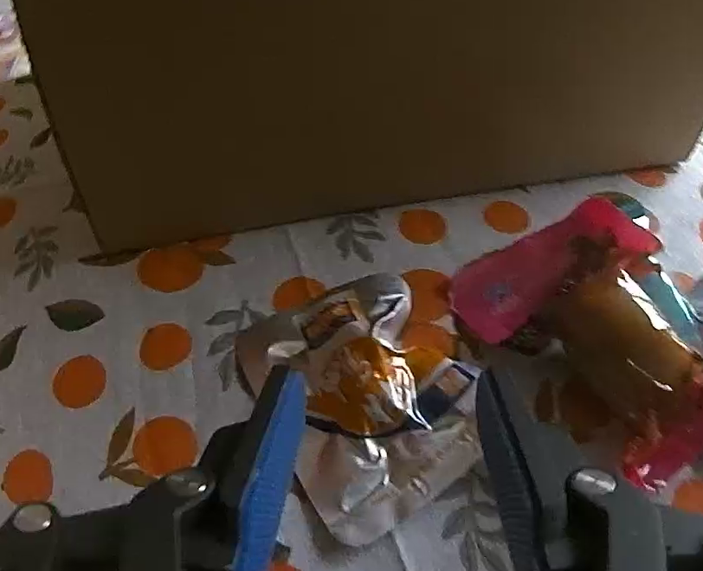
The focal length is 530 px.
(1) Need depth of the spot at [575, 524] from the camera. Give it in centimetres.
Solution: Close to 7.2 centimeters.
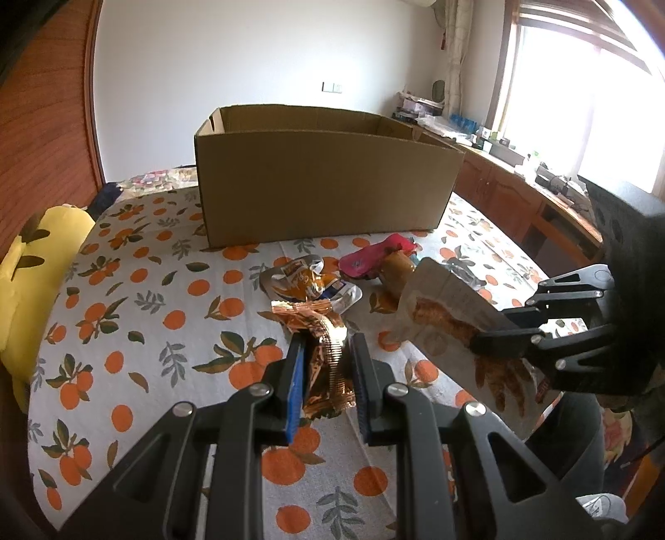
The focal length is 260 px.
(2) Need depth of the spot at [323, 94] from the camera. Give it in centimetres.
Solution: Close to 164.5 centimeters.
